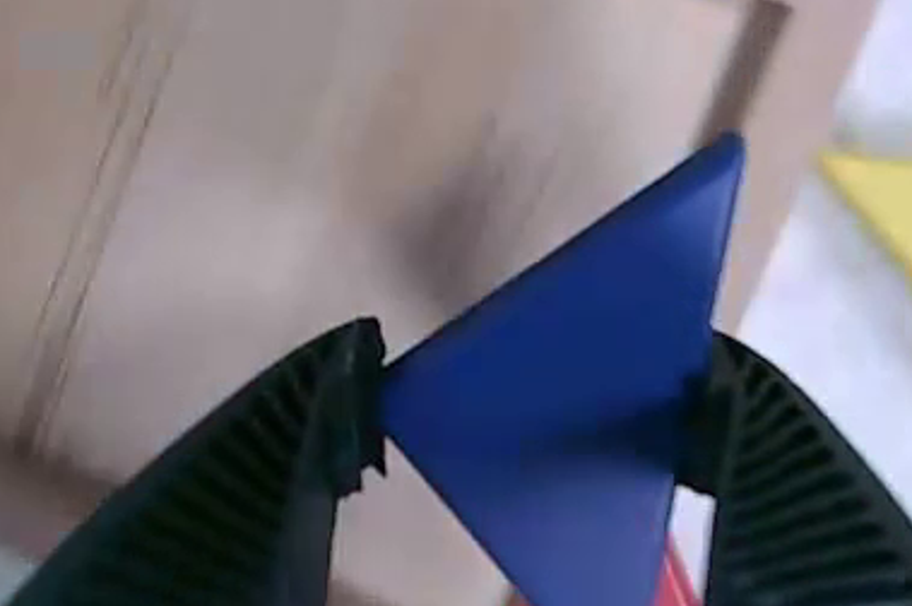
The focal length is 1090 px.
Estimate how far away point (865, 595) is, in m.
0.09
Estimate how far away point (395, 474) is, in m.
0.16
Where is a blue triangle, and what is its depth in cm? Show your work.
Location: (537, 412)
Edge pixels: (399, 360), (681, 421)
Size in pixels = sqrt((681 - 399)^2 + (421 - 360)^2) = 289 px
True size: about 3.0 cm
Distance from the camera = focal length * true size / size in pixels = 1090 * 3.0 / 289 = 11.3 cm
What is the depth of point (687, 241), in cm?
10.9
